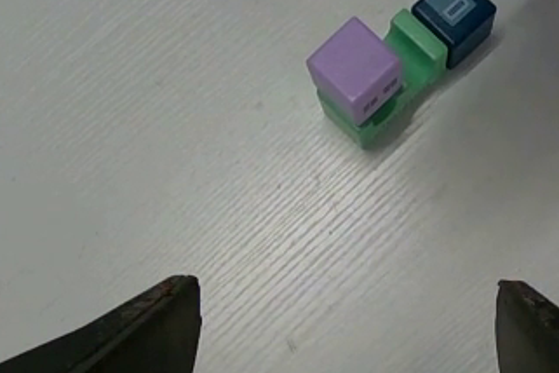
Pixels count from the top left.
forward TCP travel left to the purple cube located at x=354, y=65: 149 millimetres
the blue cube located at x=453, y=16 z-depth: 320 millimetres
